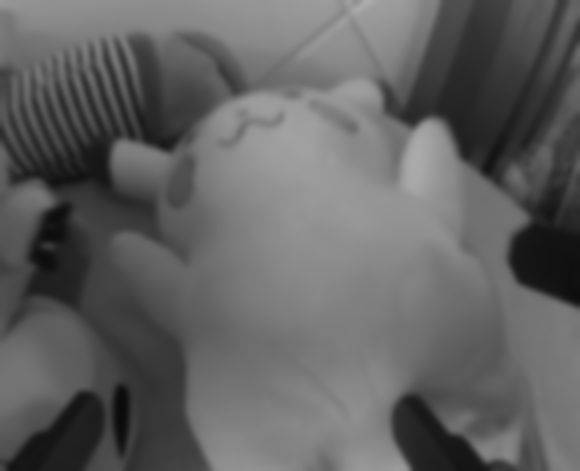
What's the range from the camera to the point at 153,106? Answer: 26.3 centimeters
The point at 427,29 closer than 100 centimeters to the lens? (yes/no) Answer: yes
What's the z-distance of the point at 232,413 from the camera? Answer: 10.3 centimeters
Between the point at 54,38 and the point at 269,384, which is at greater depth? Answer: the point at 54,38
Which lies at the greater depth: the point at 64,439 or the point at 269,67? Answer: the point at 269,67
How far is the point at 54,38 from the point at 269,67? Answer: 29.5 centimeters
